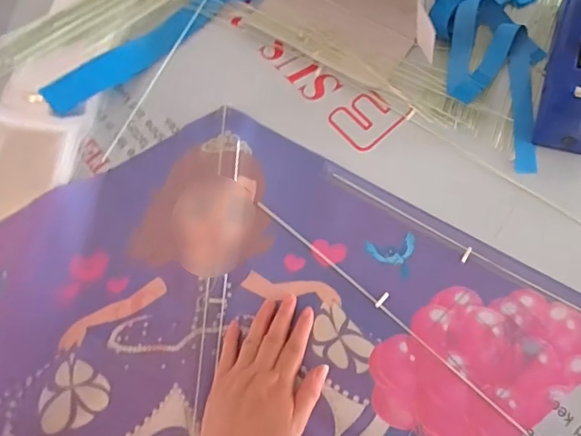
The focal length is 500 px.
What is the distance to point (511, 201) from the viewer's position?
0.511 m

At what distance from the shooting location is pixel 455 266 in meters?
0.495

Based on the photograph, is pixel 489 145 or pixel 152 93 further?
pixel 152 93

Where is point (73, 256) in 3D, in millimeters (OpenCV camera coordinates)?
(-227, 42, 587)

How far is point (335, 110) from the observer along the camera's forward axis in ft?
1.951

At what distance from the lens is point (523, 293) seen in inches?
18.47

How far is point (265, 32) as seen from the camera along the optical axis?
0.654m

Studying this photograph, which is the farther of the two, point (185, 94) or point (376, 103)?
point (185, 94)

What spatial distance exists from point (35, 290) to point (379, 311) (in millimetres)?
360

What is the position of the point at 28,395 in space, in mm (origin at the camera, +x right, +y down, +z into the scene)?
(-248, 173, 533)

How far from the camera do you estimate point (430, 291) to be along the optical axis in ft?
1.612

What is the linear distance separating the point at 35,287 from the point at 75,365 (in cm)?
9.8

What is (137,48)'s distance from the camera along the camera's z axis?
671mm

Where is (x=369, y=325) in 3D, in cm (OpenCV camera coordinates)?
(8.2, 10.8, 49.2)

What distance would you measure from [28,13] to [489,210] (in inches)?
26.80

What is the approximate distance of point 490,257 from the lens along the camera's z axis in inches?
19.30

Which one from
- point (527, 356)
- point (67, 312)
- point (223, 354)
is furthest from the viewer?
point (67, 312)

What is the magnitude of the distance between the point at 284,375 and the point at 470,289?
0.665 feet

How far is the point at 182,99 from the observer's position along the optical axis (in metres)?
0.643

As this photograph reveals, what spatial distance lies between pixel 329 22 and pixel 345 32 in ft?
0.081

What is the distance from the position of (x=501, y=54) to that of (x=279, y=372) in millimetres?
435

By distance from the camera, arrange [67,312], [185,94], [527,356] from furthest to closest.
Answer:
[185,94], [67,312], [527,356]

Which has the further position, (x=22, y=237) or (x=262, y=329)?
(x=22, y=237)
